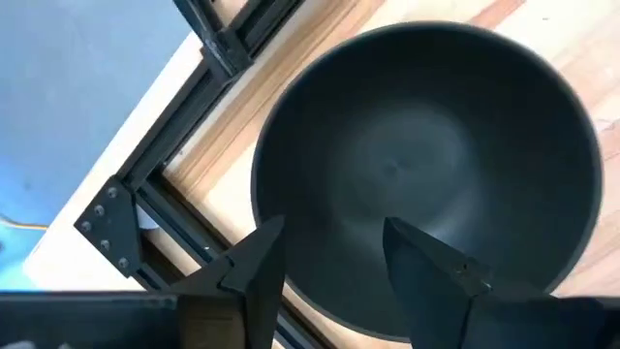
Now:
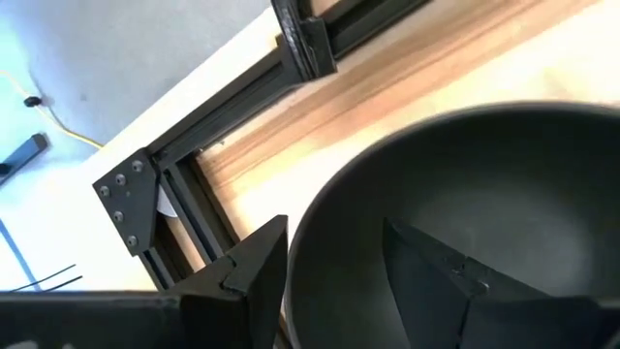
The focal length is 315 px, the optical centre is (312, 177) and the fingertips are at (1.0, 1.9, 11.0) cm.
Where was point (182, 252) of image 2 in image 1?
[168, 259]
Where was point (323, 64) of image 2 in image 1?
[241, 60]
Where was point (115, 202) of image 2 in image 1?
[99, 232]
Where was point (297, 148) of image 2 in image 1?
[243, 137]
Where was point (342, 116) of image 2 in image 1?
[271, 100]
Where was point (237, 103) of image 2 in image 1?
[183, 112]
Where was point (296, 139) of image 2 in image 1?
[240, 129]
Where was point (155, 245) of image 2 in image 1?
[146, 260]
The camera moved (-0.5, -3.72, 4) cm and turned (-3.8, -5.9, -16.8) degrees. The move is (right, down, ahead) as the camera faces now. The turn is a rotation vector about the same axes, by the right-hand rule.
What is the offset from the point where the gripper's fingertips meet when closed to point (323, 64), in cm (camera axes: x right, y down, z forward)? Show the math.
In image 1: (241, 60)
Lens distortion: small
With the camera's turn undone = (241, 60) rotated by (3.8, 5.9, 16.8) degrees = (313, 26)
Shift in y = 26 − 64 = -38 px
Pixels from centre = 26 − 177 = -151 px
Depth = (focal length × move down − pixels from centre × move ahead) ÷ shift = (315 × (-3.72) − (-151) × 4) ÷ (-38) = (-1171.8 − (-604)) ÷ (-38) = -567.8 ÷ (-38) = 14.9 cm
Right of the camera = (x − centre x) × depth ÷ focal length = (323 − 312) × 14.9 ÷ 315 = 0.5 cm
Down from the camera = (y − centre y) × depth ÷ focal length = (64 − 177) × 14.9 ÷ 315 = -5.3 cm
Offset = (right, down, depth) − fingertips = (0.5, -5.3, 14.9) − (1.0, 1.9, 11.0) = (-0.5, -7.2, 3.9) cm
Between the fingers? no
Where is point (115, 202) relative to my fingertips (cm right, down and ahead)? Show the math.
In image 1: (99, 232)
Lens distortion: small
With the camera's turn undone = (99, 232) rotated by (3.8, 5.9, 16.8) degrees = (140, 153)
Shift in y = 153 − 202 = -49 px
Pixels from centre = 153 − 177 = -24 px
Depth = (focal length × move down − pixels from centre × move ahead) ÷ shift = (315 × (-3.72) − (-24) × 4) ÷ (-49) = (-1171.8 − (-96)) ÷ (-49) = -1075.8 ÷ (-49) = 22.0 cm
Right of the camera = (x − centre x) × depth ÷ focal length = (115 − 312) × 22.0 ÷ 315 = -13.8 cm
Down from the camera = (y − centre y) × depth ÷ focal length = (202 − 177) × 22.0 ÷ 315 = 1.7 cm
Offset = (right, down, depth) − fingertips = (-13.8, 1.7, 22.0) − (1.0, 1.9, 11.0) = (-14.8, -0.2, 11.0) cm
Between the fingers? no
